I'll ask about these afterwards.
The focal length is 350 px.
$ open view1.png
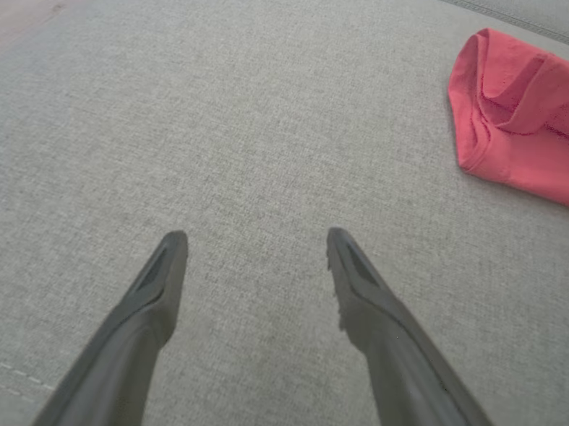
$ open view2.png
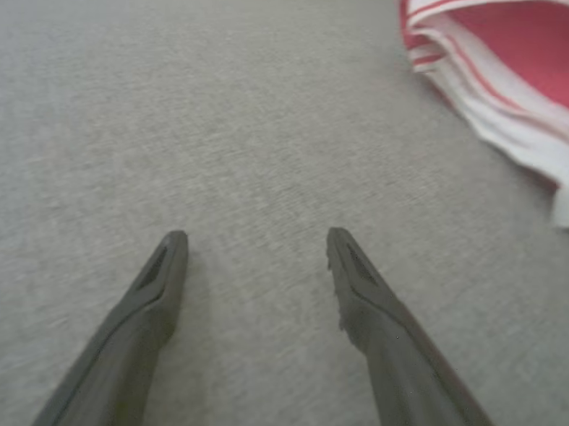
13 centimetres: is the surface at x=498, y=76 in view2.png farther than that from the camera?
yes
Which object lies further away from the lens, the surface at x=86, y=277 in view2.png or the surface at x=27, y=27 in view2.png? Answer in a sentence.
The surface at x=27, y=27 in view2.png is more distant.
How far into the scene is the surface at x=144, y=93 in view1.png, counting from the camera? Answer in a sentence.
It's about 18.9 centimetres away.
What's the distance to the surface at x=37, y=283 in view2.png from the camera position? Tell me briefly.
Roughly 8.4 centimetres from the viewpoint.
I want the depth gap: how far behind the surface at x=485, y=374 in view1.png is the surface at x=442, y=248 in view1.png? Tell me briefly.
2.4 centimetres, approximately.
